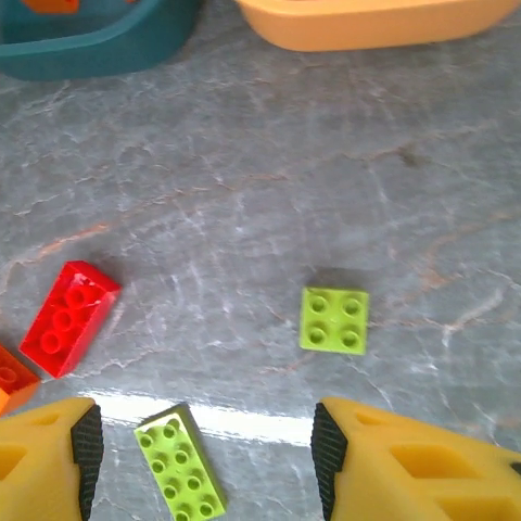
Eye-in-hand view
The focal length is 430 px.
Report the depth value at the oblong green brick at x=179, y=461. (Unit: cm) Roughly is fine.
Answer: Approx. 25 cm.
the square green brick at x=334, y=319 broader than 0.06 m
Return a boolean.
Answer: False
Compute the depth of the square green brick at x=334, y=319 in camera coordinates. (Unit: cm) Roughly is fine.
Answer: Approx. 21 cm.
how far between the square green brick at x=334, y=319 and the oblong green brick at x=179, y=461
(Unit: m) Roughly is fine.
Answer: Approx. 0.12 m.
